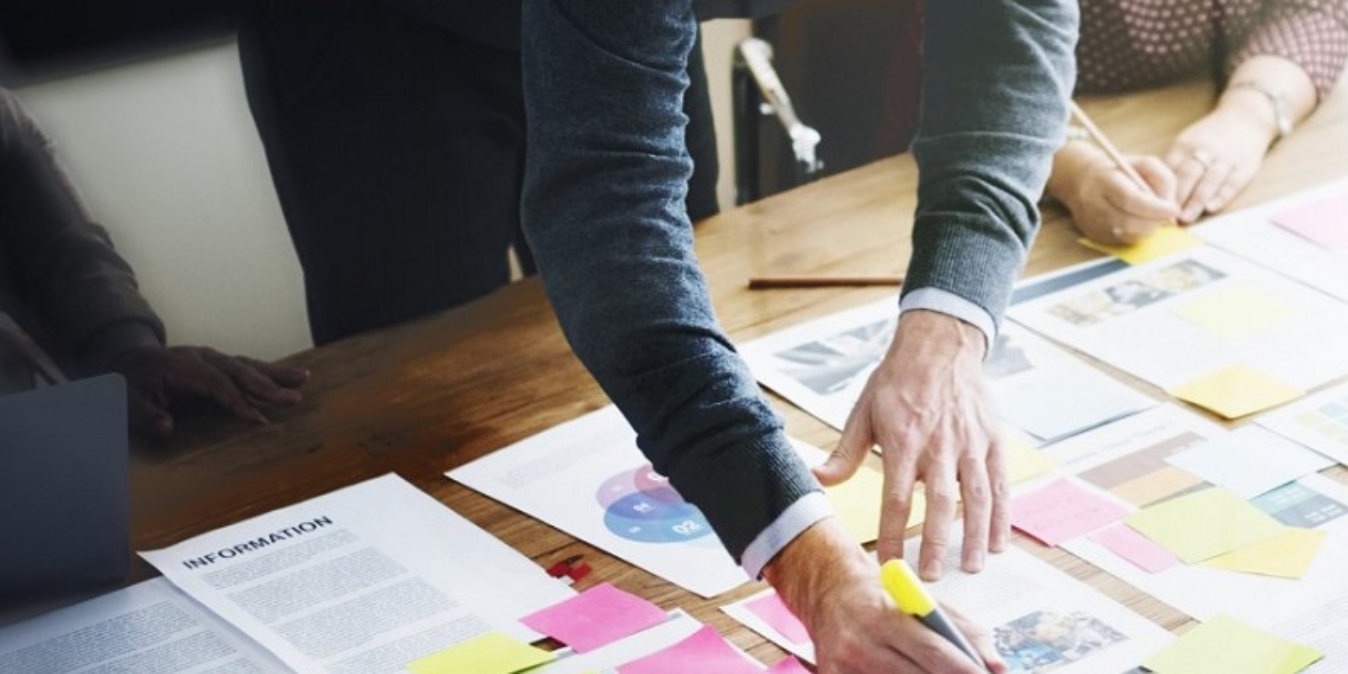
(1) What's the distance from my viewpoint to the white paper document located at 1010,374? (in m)
Solution: 1.75
(2) The pink sticky note located at 595,617 vs the white paper document located at 1010,374: which is larger in real life?
Solution: white paper document
